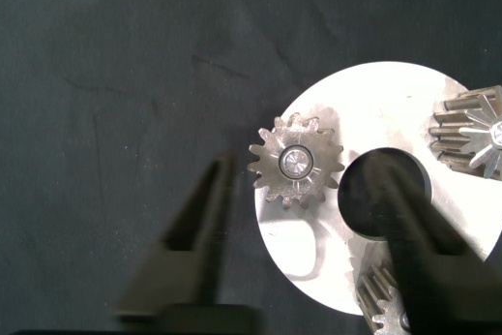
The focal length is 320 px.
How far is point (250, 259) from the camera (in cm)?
17.7
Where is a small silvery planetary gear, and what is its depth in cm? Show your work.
Location: (295, 167)
Edges: (295, 113), (295, 199)
Size in the image = 199 - 113 = 86 px
True size ~ 3.5 cm
Depth = focal length * true size / size in the image = 320 * 3.5 / 86 = 13.0 cm
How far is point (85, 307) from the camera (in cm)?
17.8
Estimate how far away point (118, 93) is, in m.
0.17
